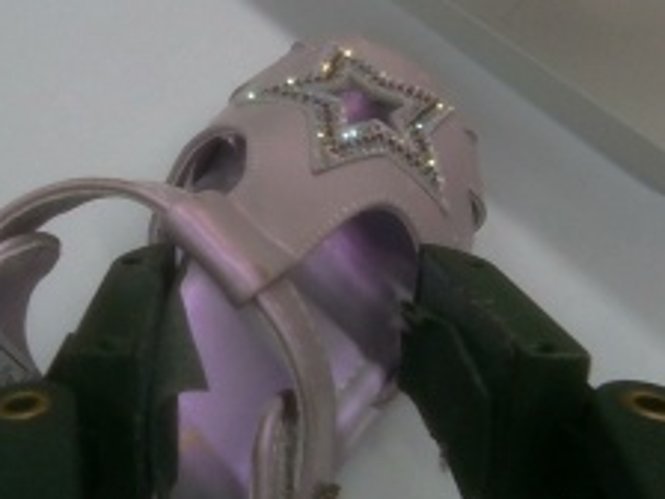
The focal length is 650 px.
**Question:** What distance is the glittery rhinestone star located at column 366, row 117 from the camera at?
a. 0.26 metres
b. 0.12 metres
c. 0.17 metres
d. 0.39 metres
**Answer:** b. 0.12 metres

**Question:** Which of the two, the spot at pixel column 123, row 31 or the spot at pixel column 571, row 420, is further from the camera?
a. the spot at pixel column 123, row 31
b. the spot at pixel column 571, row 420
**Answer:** a. the spot at pixel column 123, row 31

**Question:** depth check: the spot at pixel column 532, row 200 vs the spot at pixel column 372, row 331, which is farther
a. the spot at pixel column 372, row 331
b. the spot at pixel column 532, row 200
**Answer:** b. the spot at pixel column 532, row 200

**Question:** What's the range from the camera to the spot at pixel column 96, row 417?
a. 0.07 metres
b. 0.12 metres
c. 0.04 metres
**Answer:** a. 0.07 metres

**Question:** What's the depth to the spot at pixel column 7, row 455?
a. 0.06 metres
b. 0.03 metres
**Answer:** a. 0.06 metres

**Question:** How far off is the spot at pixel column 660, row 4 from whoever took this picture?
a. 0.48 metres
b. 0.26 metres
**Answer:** b. 0.26 metres

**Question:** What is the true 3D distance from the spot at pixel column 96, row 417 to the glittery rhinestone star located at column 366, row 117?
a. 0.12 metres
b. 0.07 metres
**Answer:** b. 0.07 metres

